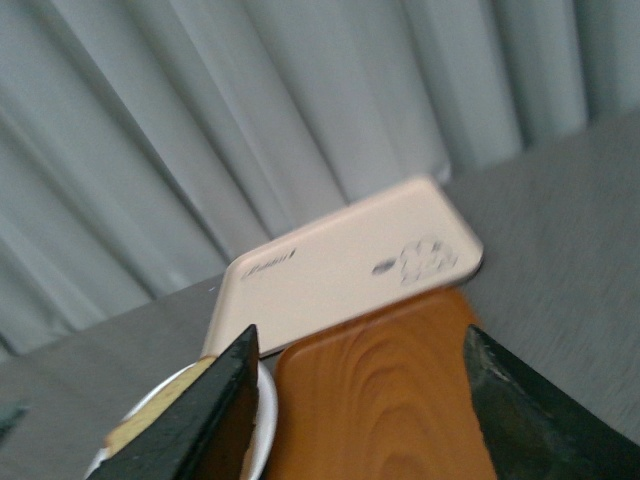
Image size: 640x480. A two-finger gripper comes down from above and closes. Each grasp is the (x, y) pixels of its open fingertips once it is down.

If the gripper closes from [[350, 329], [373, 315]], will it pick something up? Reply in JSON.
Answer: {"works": false, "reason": "too_narrow"}

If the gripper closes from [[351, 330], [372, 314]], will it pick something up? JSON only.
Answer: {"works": false, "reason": "too_narrow"}

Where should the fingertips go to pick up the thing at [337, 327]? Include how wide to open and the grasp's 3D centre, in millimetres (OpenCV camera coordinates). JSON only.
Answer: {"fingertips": [[363, 308], [365, 335]], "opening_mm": 43, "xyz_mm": [49, 88, 453]}

